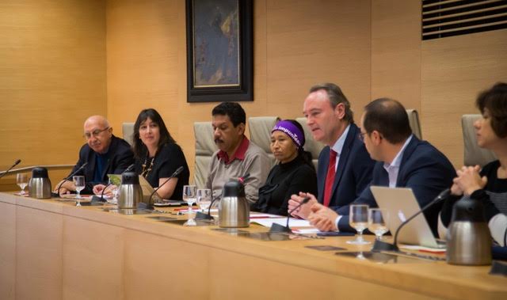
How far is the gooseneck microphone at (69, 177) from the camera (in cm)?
501.6
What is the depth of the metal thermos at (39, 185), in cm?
480.9
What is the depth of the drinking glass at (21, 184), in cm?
500.4
